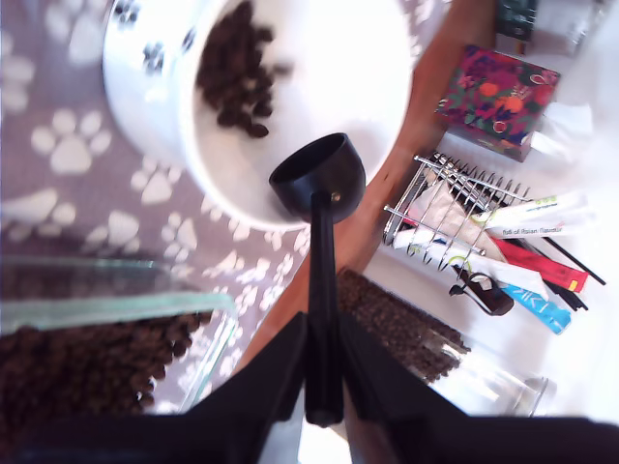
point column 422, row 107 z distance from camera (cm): 54.2
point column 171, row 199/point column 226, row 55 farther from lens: point column 171, row 199
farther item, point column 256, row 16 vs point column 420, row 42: point column 420, row 42
